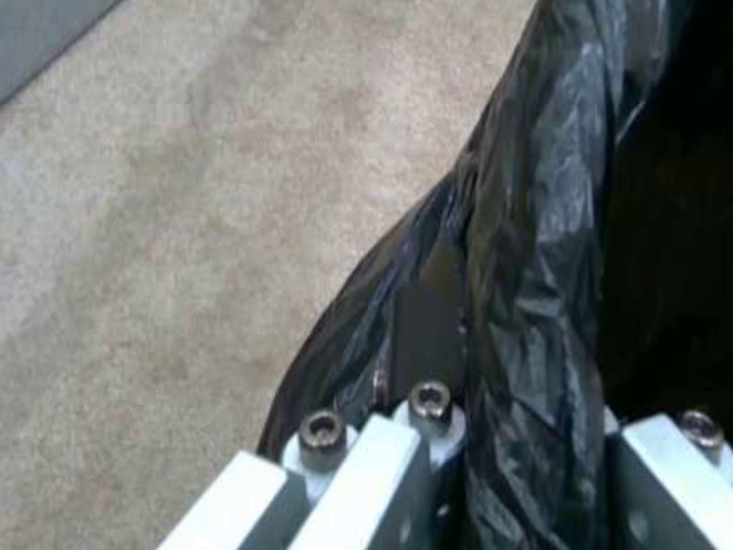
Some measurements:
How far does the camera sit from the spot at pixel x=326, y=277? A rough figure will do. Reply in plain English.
I'd say 497 millimeters.
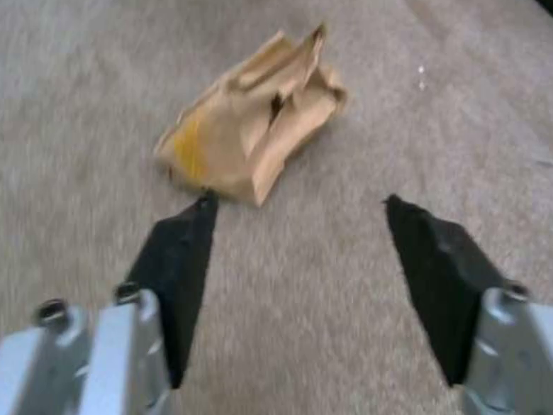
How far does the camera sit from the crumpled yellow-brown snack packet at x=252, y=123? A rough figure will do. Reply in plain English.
I'd say 288 millimeters.
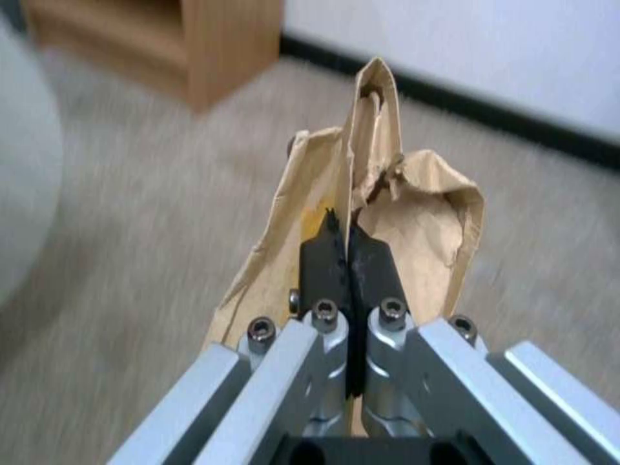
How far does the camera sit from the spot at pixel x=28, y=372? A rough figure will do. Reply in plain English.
I'd say 274 millimeters.
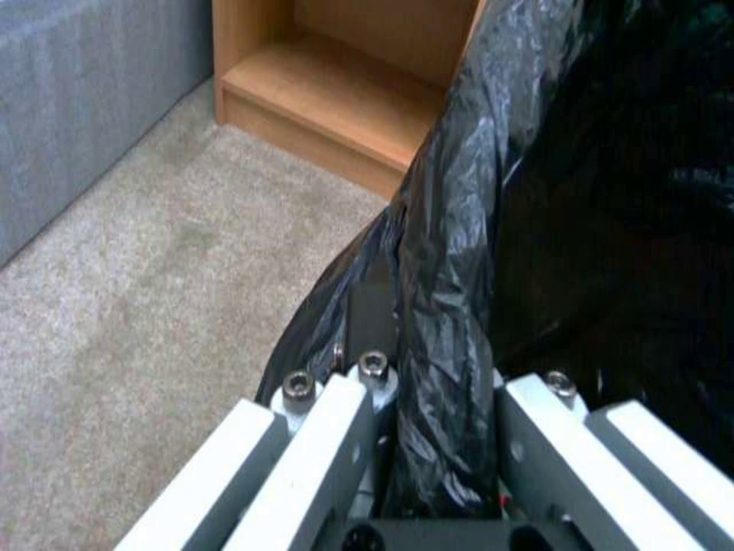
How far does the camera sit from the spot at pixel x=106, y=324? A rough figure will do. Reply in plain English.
I'd say 416 millimeters.
